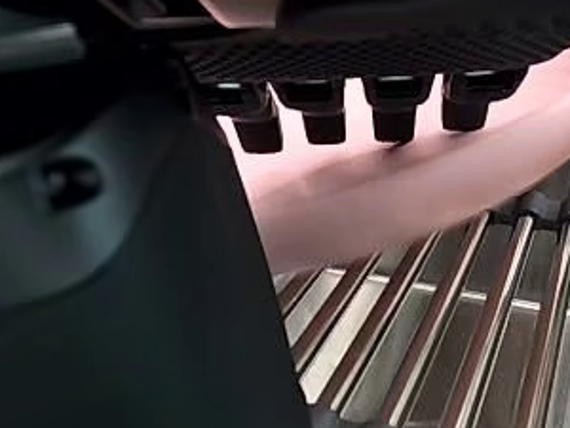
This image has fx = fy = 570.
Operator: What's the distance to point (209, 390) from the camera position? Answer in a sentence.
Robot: Looking through the camera, point (209, 390) is about 5.9 cm away.
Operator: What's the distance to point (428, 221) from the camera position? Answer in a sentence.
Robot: Looking through the camera, point (428, 221) is about 10.9 cm away.
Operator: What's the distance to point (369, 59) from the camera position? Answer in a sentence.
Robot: Looking through the camera, point (369, 59) is about 7.0 cm away.
